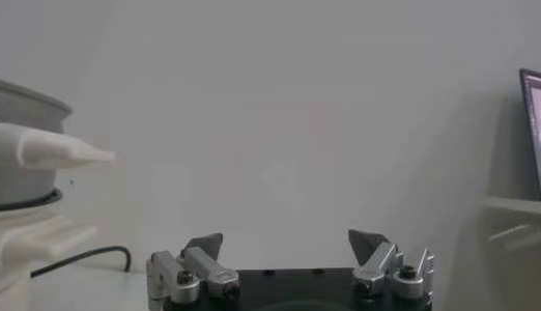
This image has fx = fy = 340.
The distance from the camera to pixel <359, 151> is 643 mm.
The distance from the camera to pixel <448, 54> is 676 mm.
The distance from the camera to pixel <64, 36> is 567 mm.
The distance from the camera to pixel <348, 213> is 635 mm.
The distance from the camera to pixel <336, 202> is 632 mm.
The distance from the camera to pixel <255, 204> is 604 mm.
